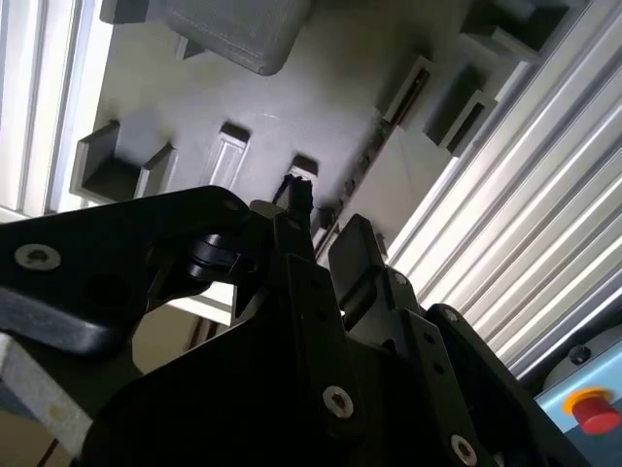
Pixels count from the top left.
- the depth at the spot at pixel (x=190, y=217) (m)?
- 0.094 m
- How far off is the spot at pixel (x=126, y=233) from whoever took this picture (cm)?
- 7.9 cm
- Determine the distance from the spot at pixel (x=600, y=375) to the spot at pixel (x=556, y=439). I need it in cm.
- 28.2 cm
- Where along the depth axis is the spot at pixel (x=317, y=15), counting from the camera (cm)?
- 20.0 cm
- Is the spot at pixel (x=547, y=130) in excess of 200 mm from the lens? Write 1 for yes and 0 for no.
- 1
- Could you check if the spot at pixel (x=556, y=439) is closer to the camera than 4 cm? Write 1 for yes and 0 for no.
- 0
